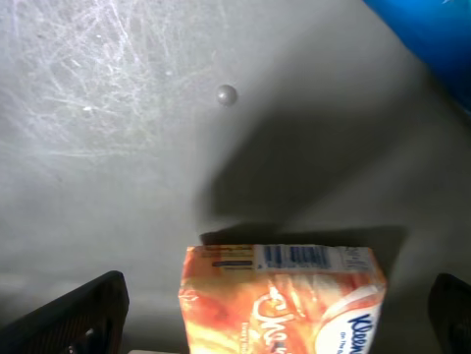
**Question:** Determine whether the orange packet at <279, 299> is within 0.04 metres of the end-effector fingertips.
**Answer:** yes

